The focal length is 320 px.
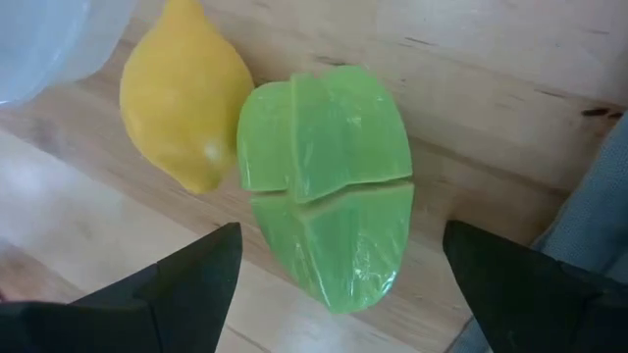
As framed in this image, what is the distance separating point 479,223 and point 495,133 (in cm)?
3.0

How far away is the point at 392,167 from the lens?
0.276 ft

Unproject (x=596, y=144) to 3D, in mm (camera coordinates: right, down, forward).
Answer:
(79, -9, 88)

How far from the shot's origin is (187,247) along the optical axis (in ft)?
0.275

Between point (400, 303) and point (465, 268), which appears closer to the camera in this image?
point (465, 268)

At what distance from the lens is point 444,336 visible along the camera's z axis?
12.0 cm

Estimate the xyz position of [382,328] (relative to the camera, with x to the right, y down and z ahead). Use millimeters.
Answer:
(27, 62, 130)

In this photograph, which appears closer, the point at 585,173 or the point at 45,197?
the point at 585,173

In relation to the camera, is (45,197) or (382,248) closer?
(382,248)

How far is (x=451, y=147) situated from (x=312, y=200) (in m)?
0.053

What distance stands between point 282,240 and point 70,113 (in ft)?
0.511

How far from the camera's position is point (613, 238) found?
8.5 cm

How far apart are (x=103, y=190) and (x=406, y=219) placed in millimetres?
168

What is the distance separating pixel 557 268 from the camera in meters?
0.069

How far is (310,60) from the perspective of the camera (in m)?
0.113

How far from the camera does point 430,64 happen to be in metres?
0.099

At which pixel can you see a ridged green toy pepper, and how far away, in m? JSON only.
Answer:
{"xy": [329, 181], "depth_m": 0.080}

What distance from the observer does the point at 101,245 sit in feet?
0.620
